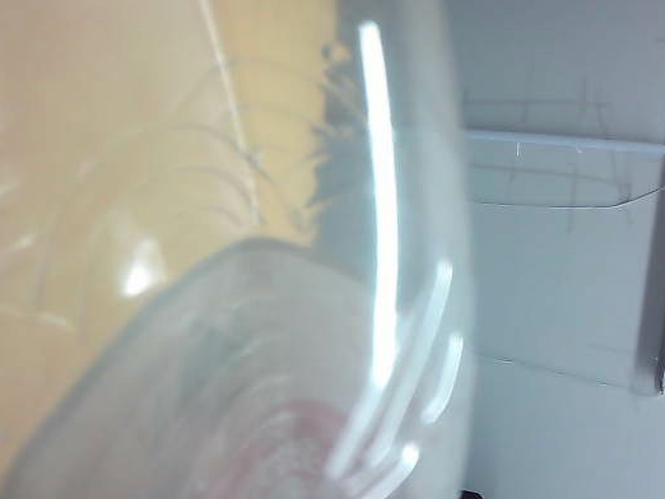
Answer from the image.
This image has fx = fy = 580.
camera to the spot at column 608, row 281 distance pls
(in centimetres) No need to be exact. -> 155
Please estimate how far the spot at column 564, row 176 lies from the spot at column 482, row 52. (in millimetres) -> 406
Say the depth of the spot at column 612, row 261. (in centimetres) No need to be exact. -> 154
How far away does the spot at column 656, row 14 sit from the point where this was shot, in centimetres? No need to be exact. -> 148
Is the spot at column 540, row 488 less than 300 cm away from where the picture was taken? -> yep
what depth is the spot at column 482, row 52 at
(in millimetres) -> 1605
